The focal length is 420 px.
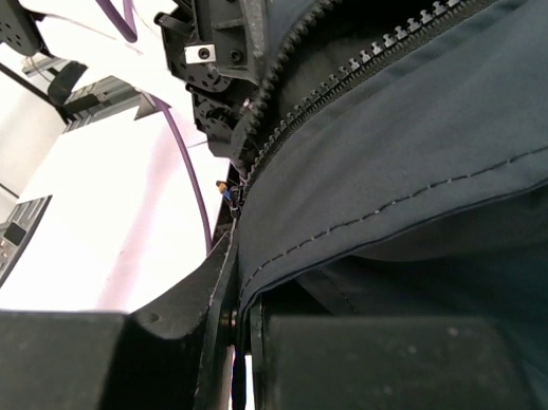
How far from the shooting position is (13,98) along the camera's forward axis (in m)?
2.444

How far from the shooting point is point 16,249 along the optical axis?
0.660m

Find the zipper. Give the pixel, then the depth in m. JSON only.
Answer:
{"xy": [390, 44], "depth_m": 0.098}

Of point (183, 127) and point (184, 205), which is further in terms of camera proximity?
point (183, 127)

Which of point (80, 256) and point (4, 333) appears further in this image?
point (80, 256)

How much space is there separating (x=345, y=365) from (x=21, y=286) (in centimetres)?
68.3

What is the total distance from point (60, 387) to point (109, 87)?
0.991m

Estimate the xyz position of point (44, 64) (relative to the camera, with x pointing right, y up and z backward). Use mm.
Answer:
(-730, 446, -1283)

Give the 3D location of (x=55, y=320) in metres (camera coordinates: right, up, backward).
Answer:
(-0.018, -0.009, -0.033)

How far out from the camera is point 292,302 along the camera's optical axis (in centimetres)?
8.6

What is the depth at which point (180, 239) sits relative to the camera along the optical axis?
0.503 metres

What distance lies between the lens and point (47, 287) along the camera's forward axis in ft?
1.847

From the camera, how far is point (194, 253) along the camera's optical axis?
1.562 ft

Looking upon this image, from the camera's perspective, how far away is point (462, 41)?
89 millimetres

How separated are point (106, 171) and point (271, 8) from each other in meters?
0.626

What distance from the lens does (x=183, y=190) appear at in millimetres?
568

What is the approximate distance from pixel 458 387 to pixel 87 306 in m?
0.539

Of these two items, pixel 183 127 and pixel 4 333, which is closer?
pixel 4 333
